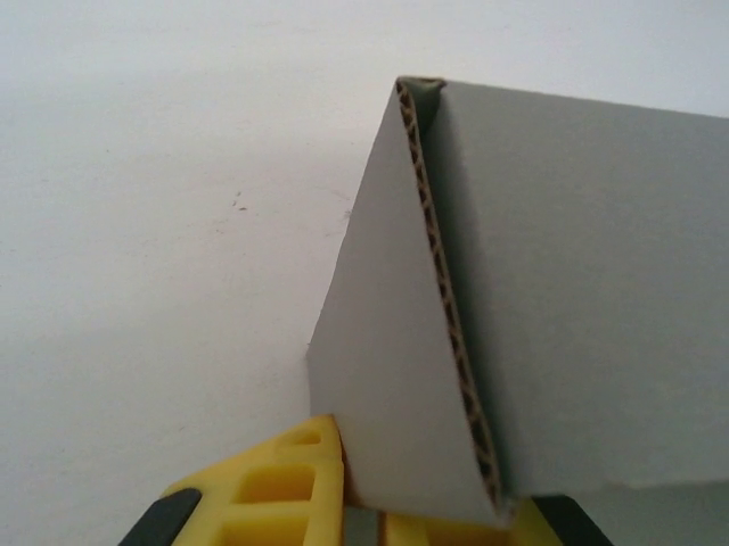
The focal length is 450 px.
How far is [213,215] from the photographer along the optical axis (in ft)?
0.475

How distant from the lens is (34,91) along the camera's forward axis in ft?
0.503

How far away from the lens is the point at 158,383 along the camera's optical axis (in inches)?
4.72

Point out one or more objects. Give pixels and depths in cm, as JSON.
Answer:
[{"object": "white bench", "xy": [148, 228], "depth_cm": 13.9}, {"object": "paper box", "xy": [570, 284], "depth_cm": 5.0}]

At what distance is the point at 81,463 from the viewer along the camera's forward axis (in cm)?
10.9

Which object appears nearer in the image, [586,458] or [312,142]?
[586,458]

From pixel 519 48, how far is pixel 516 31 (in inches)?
0.50

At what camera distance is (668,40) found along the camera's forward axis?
0.243m

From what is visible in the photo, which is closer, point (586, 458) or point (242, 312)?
point (586, 458)

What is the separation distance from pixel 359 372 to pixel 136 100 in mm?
140

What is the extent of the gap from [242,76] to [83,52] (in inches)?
2.27

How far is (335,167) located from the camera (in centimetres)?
16.2

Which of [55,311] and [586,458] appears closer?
[586,458]

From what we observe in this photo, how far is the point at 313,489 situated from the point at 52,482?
0.265ft

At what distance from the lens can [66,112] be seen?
0.498ft

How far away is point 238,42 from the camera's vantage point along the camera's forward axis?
0.181 m

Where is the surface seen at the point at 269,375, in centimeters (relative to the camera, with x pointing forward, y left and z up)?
(12.6, 2.6, -2.9)

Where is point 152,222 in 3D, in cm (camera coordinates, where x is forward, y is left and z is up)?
(14.0, 6.5, 1.6)
